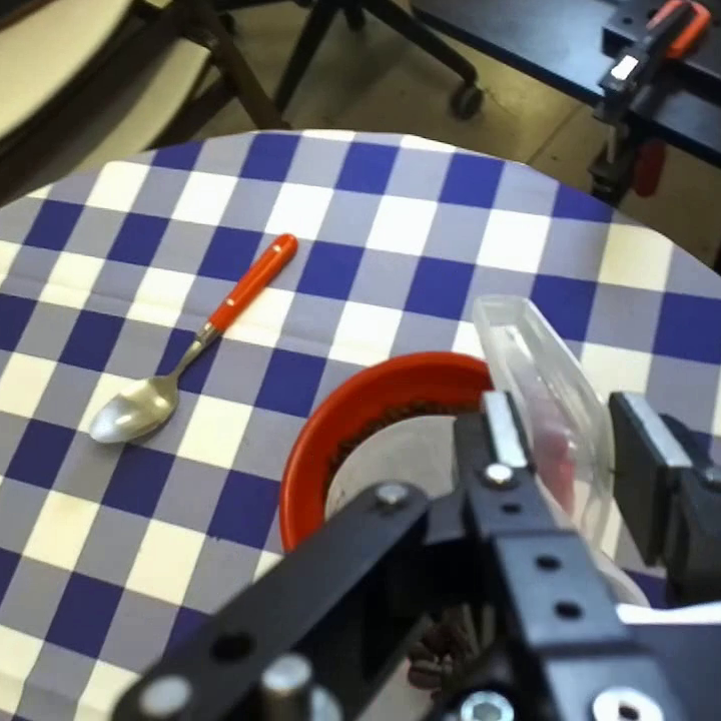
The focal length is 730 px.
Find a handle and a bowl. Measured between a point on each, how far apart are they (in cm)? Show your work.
Handle: pixel (252, 284), depth ≈ 53.0 cm
Bowl: pixel (308, 482), depth ≈ 42.3 cm
Offset across the image ≈ 13.7 cm
Depth offset = 53.0 − 42.3 = 10.7 cm
Total distance = √(offset across the image² + depth offset²) = √(13.7² + 10.7²) = 17.4 cm
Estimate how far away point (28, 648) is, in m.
0.471
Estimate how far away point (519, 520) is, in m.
0.116
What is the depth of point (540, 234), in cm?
50.8
